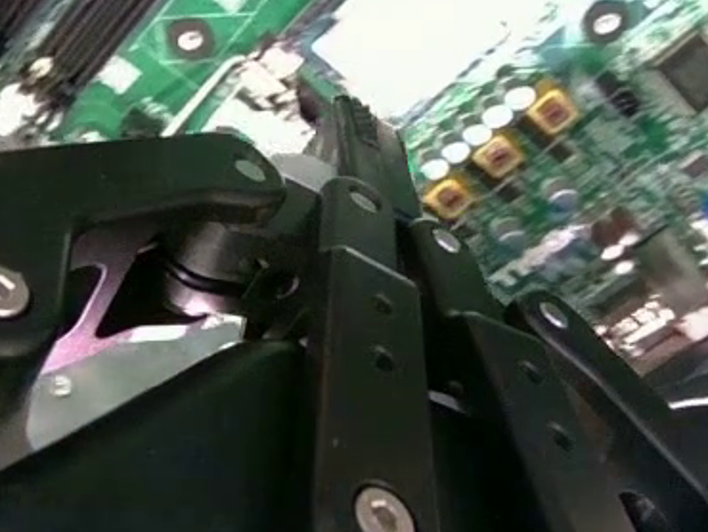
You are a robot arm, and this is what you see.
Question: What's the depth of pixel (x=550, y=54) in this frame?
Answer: 20 centimetres

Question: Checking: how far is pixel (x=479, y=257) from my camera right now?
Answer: 24 centimetres

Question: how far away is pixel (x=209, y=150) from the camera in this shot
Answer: 11 centimetres

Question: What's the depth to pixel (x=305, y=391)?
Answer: 8 centimetres

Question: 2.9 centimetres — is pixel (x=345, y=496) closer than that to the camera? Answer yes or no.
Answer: no

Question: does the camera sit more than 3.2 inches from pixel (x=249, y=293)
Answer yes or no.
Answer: yes

